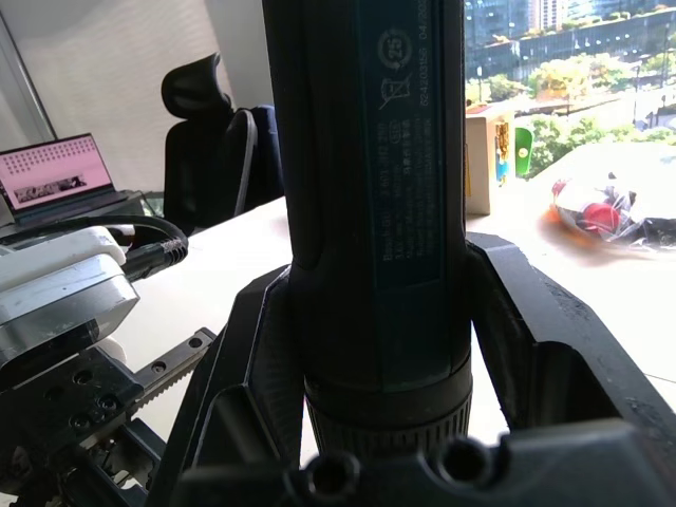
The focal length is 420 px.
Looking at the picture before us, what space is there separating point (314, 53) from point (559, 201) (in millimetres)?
461

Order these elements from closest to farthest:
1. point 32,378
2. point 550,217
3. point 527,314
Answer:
point 527,314, point 32,378, point 550,217

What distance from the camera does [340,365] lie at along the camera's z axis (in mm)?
80

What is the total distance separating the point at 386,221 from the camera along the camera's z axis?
0.07m

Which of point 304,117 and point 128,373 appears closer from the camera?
point 304,117

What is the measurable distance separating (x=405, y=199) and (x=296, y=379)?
0.138ft

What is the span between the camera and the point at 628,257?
0.40 meters

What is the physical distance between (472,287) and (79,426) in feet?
0.44

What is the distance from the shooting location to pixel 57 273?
0.12 meters

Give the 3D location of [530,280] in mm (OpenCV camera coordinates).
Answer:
(32, 5, 68)

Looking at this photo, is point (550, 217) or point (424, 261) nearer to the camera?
point (424, 261)

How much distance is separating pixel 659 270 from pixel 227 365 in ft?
1.45

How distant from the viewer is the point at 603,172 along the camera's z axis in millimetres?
445

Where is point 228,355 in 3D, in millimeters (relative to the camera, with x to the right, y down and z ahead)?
(-18, 17, 66)

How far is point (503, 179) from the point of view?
2.051 feet

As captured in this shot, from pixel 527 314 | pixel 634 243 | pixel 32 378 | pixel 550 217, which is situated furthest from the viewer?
pixel 550 217

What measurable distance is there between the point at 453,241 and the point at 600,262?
40.2 cm

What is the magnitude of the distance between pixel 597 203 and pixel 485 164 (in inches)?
6.70

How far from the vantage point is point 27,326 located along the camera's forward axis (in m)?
0.12

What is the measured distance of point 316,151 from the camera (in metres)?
0.07

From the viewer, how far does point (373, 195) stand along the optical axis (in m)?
0.07

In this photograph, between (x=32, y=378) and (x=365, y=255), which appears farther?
(x=32, y=378)

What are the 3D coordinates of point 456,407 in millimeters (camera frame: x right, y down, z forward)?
(25, 33, 86)
